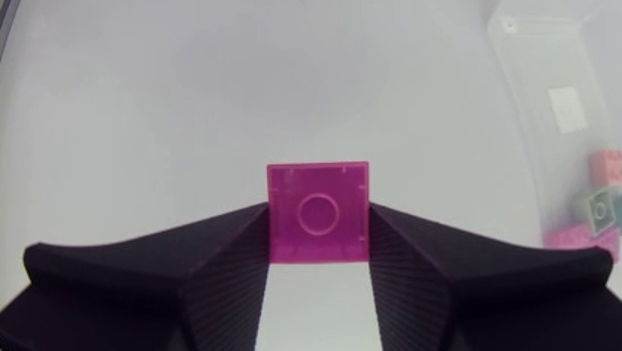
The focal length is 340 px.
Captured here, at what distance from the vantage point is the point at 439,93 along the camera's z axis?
0.757 feet

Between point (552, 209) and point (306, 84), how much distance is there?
0.215 metres

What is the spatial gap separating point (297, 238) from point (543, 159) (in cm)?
22.6

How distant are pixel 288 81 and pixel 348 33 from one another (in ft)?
0.196

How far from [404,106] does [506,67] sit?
102mm

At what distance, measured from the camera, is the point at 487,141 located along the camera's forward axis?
226mm

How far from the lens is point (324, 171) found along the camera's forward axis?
0.329 ft

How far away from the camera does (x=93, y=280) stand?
42 millimetres

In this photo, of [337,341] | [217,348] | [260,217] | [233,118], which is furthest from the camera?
[233,118]

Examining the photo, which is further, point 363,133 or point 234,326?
point 363,133

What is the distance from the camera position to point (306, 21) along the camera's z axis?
0.237 meters

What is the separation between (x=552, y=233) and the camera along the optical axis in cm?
20.7

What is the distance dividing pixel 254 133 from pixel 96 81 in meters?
0.141

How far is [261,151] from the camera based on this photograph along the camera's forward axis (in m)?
0.221

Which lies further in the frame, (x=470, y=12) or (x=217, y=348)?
(x=470, y=12)

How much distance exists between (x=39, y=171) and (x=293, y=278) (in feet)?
0.715

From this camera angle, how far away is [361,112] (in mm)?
227

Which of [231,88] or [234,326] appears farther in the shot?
[231,88]

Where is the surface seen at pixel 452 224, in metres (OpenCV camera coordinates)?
(0.095, 0.036, 0.216)

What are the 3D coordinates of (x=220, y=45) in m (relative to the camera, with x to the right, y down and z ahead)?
(-0.068, -0.094, 0.232)

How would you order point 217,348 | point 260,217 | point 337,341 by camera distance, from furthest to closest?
point 337,341, point 260,217, point 217,348

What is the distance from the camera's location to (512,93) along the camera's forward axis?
0.233m

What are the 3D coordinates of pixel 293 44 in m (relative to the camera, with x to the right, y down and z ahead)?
(-0.014, -0.095, 0.233)
